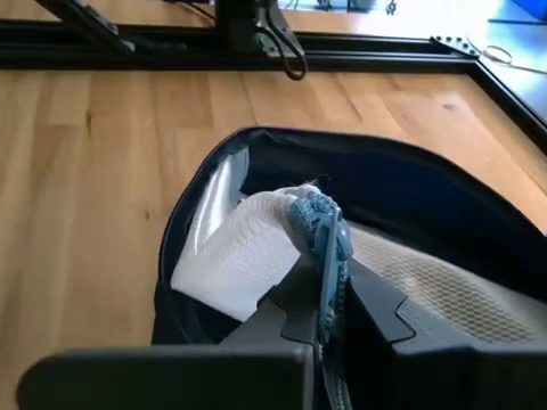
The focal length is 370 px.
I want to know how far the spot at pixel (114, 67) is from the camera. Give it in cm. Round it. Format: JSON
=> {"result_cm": 44}
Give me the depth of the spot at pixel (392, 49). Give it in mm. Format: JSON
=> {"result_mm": 578}
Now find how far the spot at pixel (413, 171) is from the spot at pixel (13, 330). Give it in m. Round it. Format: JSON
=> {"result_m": 0.29}
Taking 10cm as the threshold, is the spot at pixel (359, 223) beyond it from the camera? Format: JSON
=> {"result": true}
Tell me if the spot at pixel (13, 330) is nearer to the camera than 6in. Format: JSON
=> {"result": false}
